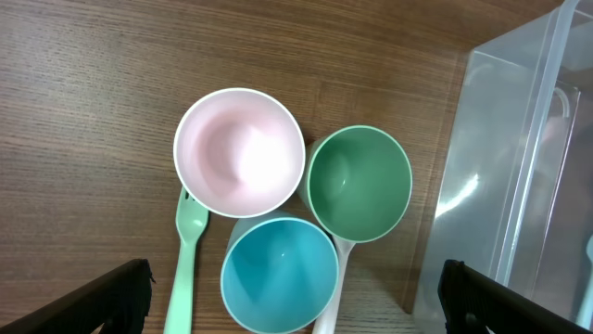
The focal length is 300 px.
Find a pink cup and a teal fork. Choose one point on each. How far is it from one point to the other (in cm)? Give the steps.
Pink cup: pixel (239, 143), depth ≈ 25.4 cm
Teal fork: pixel (192, 212), depth ≈ 24.6 cm
Difference in the image plane ≈ 6.9 cm
Depth difference = 25.4 - 24.6 = 0.8 cm
Distance = √(difference in the image plane² + depth difference²) = √(6.9² + 0.8²) = 6.9 cm
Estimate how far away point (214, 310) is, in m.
0.263
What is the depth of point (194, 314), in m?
0.258
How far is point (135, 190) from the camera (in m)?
0.239
